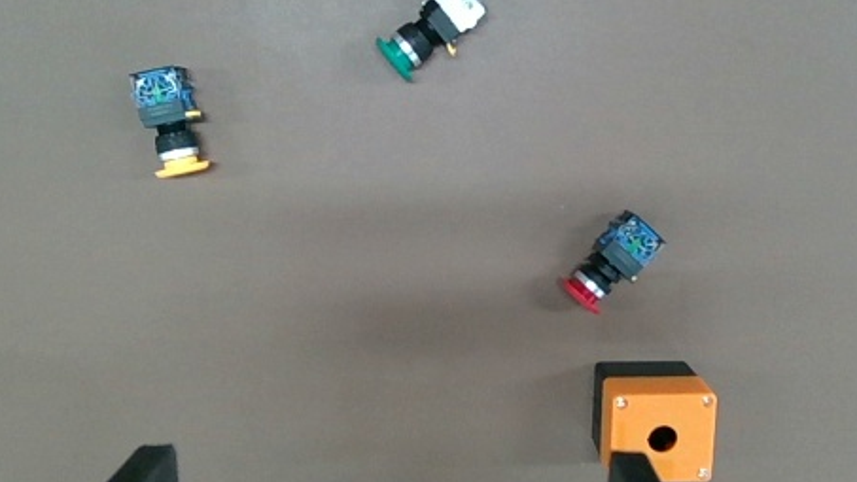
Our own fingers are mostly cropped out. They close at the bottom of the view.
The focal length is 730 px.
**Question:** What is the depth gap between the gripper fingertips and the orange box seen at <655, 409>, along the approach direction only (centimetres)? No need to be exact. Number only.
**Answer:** 36

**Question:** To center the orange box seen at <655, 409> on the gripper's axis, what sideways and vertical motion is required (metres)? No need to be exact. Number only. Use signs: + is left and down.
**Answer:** (-0.17, 0.14)

